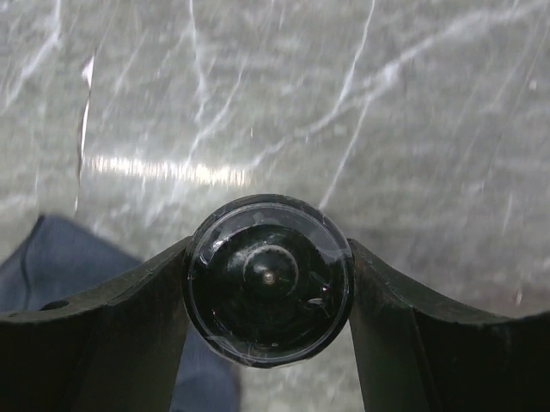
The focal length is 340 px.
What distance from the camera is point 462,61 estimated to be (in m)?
0.244

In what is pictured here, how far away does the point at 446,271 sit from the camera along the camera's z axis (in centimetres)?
24.2

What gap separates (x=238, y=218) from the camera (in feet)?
0.396

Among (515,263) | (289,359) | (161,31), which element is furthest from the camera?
(161,31)

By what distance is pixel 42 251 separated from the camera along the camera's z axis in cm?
24.6

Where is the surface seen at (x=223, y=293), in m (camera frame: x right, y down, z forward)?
(-0.020, 0.031, 0.116)

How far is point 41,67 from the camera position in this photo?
0.268m

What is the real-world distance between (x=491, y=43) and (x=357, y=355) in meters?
0.246

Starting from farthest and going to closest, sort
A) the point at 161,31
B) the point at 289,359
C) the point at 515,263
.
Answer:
the point at 161,31
the point at 515,263
the point at 289,359

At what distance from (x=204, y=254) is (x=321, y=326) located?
0.048m

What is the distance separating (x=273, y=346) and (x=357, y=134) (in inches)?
6.96

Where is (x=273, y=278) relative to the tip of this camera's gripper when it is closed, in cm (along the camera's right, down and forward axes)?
(0.3, 0.7, -3.4)

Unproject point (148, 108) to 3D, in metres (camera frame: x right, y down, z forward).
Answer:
(-0.103, -0.074, 0.261)

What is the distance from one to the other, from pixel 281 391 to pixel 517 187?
0.746 ft

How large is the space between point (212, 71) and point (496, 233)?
0.790 ft

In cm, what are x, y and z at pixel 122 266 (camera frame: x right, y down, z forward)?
(-11.8, 4.6, 24.9)

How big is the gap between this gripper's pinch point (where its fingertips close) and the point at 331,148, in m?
0.125

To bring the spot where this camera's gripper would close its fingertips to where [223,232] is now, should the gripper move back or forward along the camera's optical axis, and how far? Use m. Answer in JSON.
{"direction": "back", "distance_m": 0.030}

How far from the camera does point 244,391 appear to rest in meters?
0.251

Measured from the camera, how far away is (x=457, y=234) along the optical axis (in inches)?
9.54

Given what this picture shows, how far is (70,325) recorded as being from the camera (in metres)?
0.060

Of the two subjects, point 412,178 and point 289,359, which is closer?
point 289,359

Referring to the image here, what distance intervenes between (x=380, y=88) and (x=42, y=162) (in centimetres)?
26.9

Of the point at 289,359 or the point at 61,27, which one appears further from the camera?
the point at 61,27

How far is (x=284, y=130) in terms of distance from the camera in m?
0.253

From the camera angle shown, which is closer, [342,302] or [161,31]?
[342,302]

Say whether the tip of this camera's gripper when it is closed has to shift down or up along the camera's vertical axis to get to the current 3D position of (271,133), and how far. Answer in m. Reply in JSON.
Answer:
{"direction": "up", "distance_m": 0.072}
